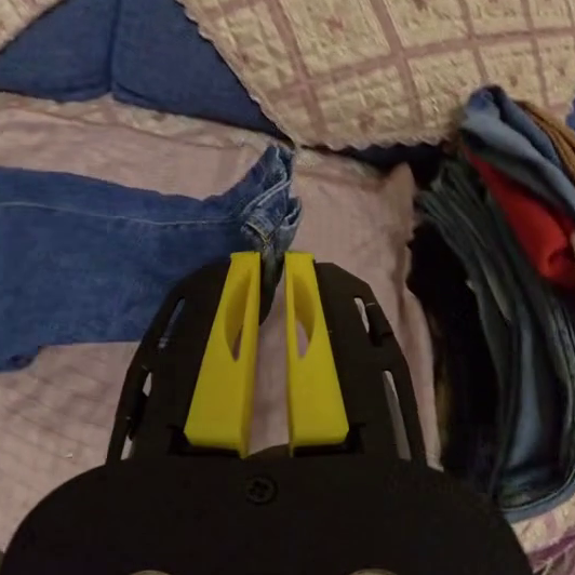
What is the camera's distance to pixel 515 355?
21.7 centimetres

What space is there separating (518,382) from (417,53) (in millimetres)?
474

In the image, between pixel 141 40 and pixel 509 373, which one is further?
pixel 141 40

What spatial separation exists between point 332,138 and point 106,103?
1.484 ft

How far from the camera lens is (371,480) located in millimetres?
50

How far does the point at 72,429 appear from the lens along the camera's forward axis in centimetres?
21.3

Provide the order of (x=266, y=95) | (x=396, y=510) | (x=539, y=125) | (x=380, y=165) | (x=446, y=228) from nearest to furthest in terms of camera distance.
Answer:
1. (x=396, y=510)
2. (x=539, y=125)
3. (x=446, y=228)
4. (x=266, y=95)
5. (x=380, y=165)

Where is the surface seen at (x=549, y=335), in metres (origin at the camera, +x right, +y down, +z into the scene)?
(0.208, 0.043, 0.187)

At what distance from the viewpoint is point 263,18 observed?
335 millimetres

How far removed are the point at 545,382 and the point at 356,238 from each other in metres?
0.31

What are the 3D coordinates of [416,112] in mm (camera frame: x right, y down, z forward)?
(214, -280, 416)

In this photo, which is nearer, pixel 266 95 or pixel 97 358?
pixel 97 358

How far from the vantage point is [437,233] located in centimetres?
34.6

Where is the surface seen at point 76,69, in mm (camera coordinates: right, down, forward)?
(-404, -403, 393)

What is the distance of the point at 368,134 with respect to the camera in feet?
1.48

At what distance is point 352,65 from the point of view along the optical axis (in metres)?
0.38

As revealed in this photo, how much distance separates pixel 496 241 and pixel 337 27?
1.239 feet

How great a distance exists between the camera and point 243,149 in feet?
1.47

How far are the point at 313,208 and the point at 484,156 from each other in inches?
10.15

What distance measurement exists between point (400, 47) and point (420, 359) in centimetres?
45.3

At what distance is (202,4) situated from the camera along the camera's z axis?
31.8 centimetres

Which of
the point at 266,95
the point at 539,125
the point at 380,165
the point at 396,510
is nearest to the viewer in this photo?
the point at 396,510

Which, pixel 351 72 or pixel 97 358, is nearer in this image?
pixel 97 358
